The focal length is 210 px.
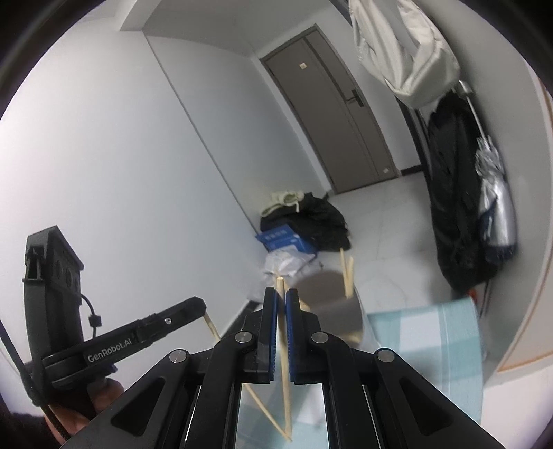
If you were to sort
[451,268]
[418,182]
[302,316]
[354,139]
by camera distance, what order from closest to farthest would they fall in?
[302,316], [451,268], [418,182], [354,139]

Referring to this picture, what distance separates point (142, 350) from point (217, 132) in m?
1.463

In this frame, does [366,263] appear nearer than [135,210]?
No

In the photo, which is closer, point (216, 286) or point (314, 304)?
point (314, 304)

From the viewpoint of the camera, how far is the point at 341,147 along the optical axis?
7.311 ft

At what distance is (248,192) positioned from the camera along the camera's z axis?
4.968ft

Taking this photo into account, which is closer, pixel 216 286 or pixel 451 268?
pixel 451 268

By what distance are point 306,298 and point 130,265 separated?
0.901 meters

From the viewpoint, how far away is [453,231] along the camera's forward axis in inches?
13.42

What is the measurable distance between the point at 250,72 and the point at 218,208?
5.891 ft

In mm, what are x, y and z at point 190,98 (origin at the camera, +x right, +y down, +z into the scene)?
(-667, -1019, 1193)

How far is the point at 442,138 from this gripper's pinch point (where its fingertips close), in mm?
399

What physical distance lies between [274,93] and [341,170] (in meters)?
1.237

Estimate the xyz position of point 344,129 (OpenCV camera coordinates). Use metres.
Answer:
(0.690, -1.230, 2.086)

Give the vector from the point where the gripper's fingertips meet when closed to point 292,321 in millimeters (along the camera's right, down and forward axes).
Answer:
(4, 2, -34)

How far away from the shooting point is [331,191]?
2.585 meters

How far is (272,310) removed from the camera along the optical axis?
10.2cm

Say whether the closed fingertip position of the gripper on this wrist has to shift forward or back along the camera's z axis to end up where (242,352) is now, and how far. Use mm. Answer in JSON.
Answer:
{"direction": "back", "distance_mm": 55}

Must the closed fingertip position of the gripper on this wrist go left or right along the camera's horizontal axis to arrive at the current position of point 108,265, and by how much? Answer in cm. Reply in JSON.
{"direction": "left", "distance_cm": 78.7}

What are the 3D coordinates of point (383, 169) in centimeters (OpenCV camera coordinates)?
(114.7, -80.1, 214.2)

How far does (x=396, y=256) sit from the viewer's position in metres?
1.095

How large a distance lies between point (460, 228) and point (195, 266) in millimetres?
1146

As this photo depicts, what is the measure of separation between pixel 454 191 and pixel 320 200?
1092 mm

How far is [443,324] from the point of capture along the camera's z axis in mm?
263

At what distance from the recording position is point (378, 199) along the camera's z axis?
1.852m

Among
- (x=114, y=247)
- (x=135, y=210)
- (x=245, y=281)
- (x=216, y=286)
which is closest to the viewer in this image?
(x=114, y=247)

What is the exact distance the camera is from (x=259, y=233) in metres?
1.507
